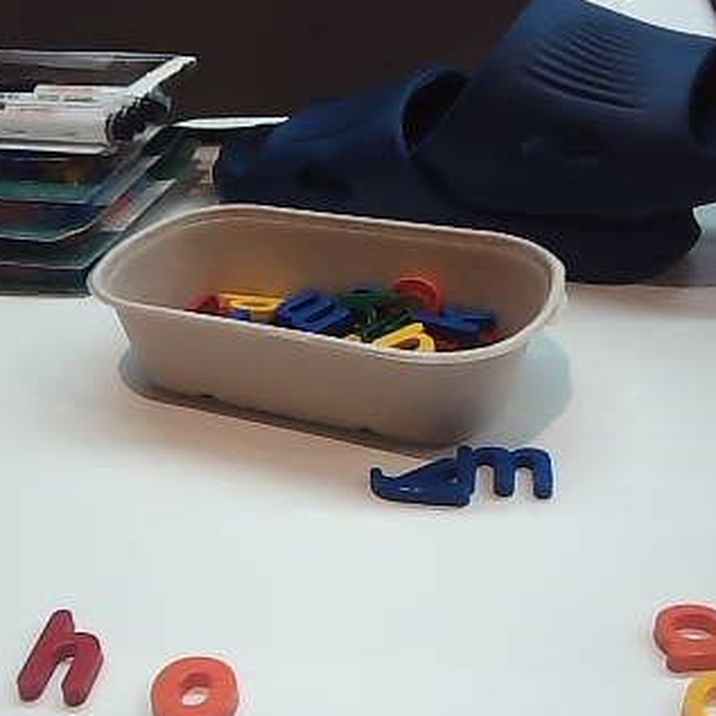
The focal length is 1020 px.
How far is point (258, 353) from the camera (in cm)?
38.5
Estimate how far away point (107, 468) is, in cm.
39.3
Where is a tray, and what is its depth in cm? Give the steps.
Position in the image: (321, 358)
Opposite edges: (98, 298), (527, 346)
Span in the image = √((527 - 98)² + (346 - 298)²) = 432 px
Actual span ≈ 16.5 cm
Distance = focal length · actual span / span in the image = 1020 · 16.5 / 432 = 39.0 cm
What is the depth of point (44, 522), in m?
0.37
